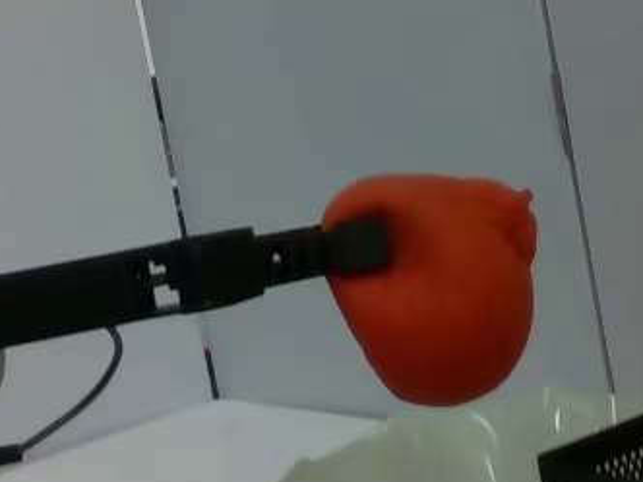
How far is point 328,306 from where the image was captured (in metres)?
0.823

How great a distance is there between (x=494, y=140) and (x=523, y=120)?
1.02 inches

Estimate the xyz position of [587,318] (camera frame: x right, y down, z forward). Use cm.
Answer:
(14.6, 4.2, 64.0)

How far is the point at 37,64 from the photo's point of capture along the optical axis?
882 mm

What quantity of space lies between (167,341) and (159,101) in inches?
7.52

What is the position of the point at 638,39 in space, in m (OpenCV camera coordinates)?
(0.157, -0.100, 0.572)

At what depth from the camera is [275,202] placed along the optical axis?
33.23 inches

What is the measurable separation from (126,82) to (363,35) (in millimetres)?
262

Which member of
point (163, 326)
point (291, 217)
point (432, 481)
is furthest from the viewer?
point (163, 326)

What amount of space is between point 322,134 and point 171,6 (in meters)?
0.190

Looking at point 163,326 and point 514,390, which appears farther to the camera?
point 163,326

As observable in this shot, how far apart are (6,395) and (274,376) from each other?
19.4 cm

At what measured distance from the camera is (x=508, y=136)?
0.654m

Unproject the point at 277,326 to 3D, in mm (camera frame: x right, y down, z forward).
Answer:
(-32, 63, 877)

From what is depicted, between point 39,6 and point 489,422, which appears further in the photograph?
point 39,6

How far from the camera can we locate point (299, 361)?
0.865 m

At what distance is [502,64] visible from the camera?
2.117 ft

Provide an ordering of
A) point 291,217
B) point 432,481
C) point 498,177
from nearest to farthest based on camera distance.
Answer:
point 432,481
point 498,177
point 291,217

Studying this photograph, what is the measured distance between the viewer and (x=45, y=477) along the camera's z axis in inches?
32.73

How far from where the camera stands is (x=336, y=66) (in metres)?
0.758

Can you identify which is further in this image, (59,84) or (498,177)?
(59,84)

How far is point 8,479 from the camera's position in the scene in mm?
844

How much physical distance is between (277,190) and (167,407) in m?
0.218
